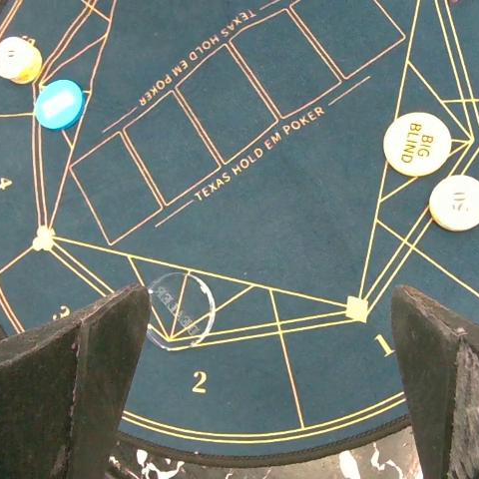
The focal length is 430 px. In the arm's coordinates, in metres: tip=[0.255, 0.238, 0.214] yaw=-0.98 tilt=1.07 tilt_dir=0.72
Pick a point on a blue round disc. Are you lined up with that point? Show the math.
Blue round disc: at (59, 103)
Spot straight below the gripper: (335, 311)
Gap right in the picture: about -0.254 m
Gap up in the picture: about 0.199 m
Picture right, in the arm's axes = (cos(yaw), sin(yaw)) = (cos(-0.98), sin(-0.98)) = (0.557, -0.830)
Picture up, in the arm's axes = (-sin(yaw), cos(yaw)) = (0.830, 0.557)
Move = gap right * picture right + gap up * picture up = -0.254 * (0.557, -0.830) + 0.199 * (0.830, 0.557) = (0.024, 0.322) m
Target = tip + move = (0.255, 0.238) + (0.024, 0.322) = (0.279, 0.560) m
Distance to move = sqrt(0.024^2 + 0.322^2) = 0.323 m
Lined up (within 0.02 m)? 0.323 >= 0.02, so no
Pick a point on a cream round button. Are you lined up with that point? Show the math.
Cream round button: at (416, 145)
Spot straight below the gripper: (335, 311)
Gap right in the picture: about 0.067 m
Gap up in the picture: about 0.125 m
Picture right, in the arm's axes = (cos(yaw), sin(yaw)) = (cos(-0.98), sin(-0.98)) = (0.557, -0.830)
Picture up, in the arm's axes = (-sin(yaw), cos(yaw)) = (0.830, 0.557)
Move = gap right * picture right + gap up * picture up = 0.067 * (0.557, -0.830) + 0.125 * (0.830, 0.557) = (0.141, 0.014) m
Target = tip + move = (0.255, 0.238) + (0.141, 0.014) = (0.396, 0.252) m
Distance to move = sqrt(0.141^2 + 0.014^2) = 0.142 m
Lined up (within 0.02 m)? 0.142 >= 0.02, so no
